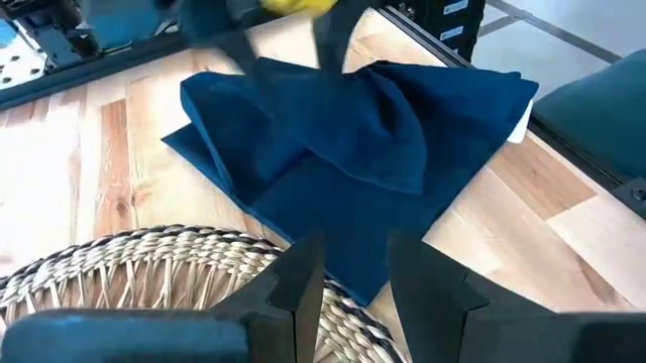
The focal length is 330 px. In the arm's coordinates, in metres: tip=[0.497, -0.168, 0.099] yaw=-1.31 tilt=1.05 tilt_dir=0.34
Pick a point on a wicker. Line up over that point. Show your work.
Wicker: pixel (336, 321)
Where the gripper would land: (367, 329)
Offset right in the picture ~ -0.017 m
Offset up in the picture ~ 0.005 m
Picture right, in the arm's axes = (cos(yaw), sin(yaw)) = (cos(-1.31), sin(-1.31)) = (0.258, -0.966)
Picture up, in the arm's axes = (-sin(yaw), cos(yaw)) = (0.966, 0.258)
Move = offset right * picture right + offset up * picture up = -0.017 * (0.258, -0.966) + 0.005 * (0.966, 0.258) = (0.000, 0.018) m
Target = tip + move = (0.497, -0.168) + (0.000, 0.018) = (0.497, -0.150) m
Distance to move = sqrt(0.000**2 + 0.018**2) = 0.018 m
Lined up before the move (within 0.02 m)? 0.018 < 0.02, so yes
